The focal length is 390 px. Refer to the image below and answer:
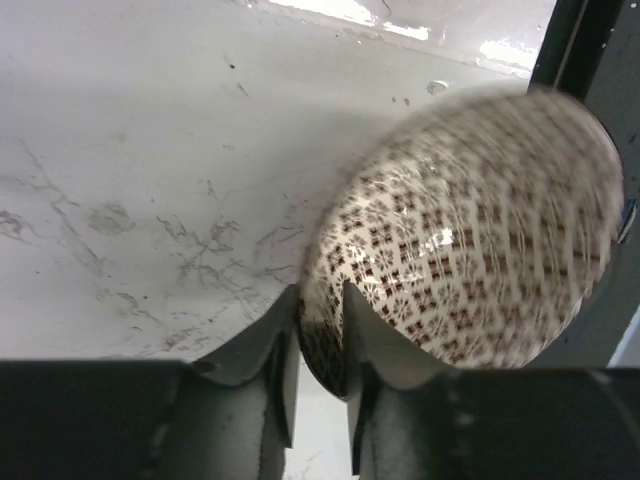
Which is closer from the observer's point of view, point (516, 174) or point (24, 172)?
point (24, 172)

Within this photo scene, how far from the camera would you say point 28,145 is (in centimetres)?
12.6

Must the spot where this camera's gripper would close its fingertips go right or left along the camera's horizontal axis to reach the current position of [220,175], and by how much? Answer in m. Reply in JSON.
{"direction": "left", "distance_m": 0.038}

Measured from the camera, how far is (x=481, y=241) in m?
0.167

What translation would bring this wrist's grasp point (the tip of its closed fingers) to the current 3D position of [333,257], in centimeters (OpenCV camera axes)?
(0.5, -1.2, 0.6)

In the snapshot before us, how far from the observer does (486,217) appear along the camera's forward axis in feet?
0.539

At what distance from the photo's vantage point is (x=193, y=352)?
174 mm

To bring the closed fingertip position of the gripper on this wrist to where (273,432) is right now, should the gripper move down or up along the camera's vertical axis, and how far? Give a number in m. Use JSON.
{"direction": "down", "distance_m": 0.023}

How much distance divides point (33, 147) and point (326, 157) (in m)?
0.101

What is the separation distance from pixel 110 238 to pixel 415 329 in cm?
12.6

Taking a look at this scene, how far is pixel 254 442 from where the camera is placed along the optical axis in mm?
66

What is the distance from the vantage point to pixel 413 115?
6.44 inches

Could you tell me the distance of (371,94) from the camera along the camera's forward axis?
15.5 centimetres

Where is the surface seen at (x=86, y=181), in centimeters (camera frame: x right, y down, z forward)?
(-8.3, -2.1, 13.5)

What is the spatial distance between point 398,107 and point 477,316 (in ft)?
0.310

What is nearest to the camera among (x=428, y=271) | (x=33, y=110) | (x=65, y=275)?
(x=33, y=110)

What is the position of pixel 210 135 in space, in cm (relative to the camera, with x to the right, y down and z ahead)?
(-4.2, -3.8, 14.2)

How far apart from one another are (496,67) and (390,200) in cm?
7.5

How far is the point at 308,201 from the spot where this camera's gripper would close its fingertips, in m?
0.039

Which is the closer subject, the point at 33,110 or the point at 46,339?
the point at 33,110

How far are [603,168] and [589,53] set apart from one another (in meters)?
0.066

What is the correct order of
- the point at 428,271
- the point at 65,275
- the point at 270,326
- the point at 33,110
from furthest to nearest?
the point at 428,271 > the point at 65,275 > the point at 33,110 > the point at 270,326

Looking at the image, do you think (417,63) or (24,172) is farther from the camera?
(417,63)

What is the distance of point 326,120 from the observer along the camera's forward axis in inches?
6.02

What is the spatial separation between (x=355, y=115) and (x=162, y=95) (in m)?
0.071

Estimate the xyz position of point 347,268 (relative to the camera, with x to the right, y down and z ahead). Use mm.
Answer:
(9, 11, 158)

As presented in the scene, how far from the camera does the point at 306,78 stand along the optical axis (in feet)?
0.474
